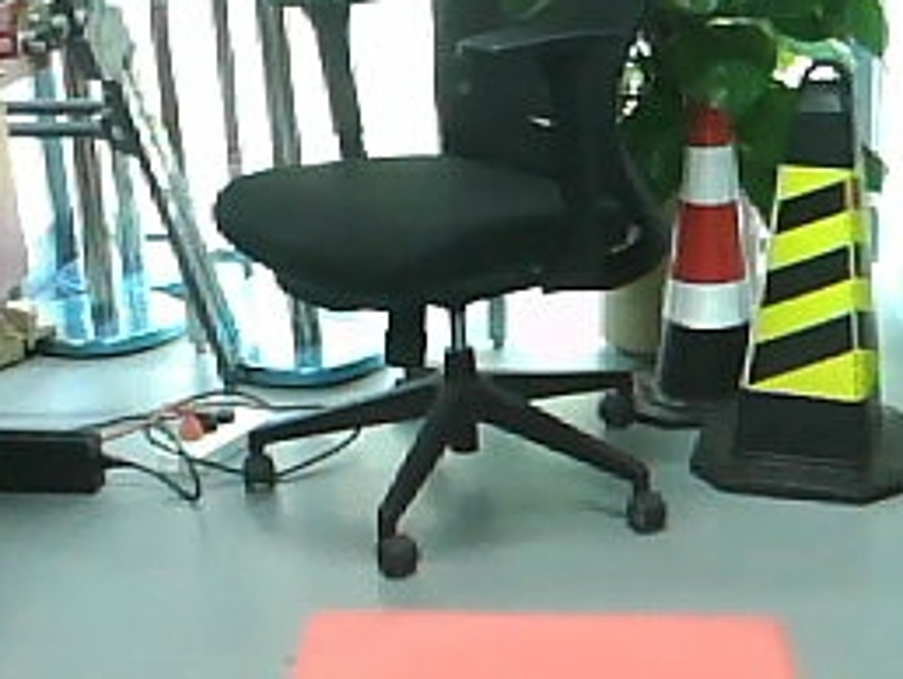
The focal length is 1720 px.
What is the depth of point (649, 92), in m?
2.691
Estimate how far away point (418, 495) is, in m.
2.346
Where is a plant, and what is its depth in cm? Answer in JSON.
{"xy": [757, 1], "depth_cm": 259.8}
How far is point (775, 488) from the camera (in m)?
2.447
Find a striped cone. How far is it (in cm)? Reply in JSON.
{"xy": [712, 264], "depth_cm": 269.9}
